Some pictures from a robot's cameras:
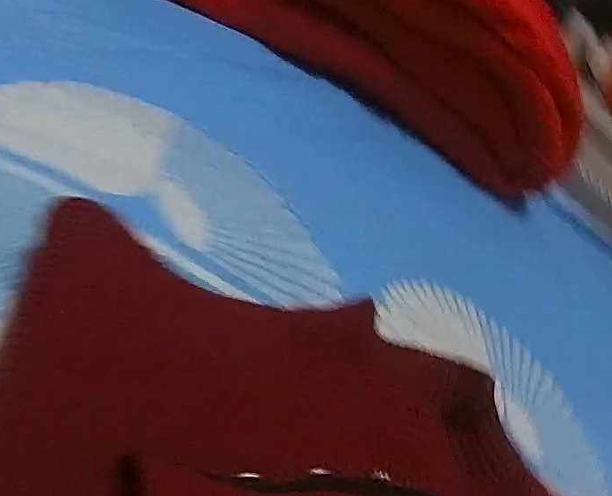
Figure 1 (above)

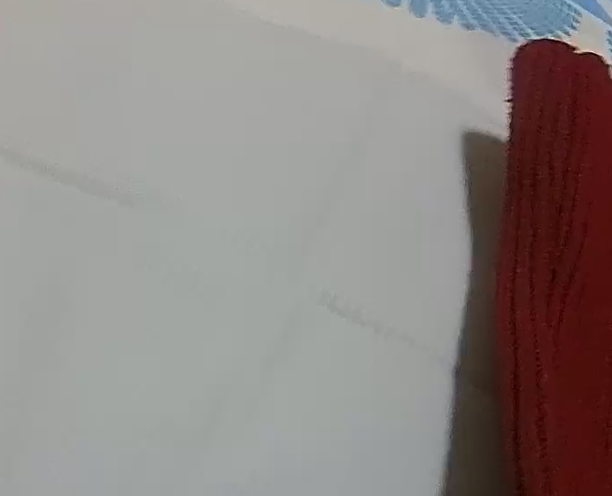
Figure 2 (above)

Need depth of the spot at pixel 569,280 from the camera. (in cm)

19.5 cm

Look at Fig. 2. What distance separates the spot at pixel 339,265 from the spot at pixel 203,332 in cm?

5.2 cm

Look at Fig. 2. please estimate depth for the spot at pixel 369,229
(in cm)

22.6 cm

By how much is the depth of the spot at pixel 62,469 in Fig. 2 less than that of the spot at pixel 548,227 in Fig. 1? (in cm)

71.4 cm

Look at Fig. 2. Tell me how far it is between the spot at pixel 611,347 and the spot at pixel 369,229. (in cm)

9.0 cm

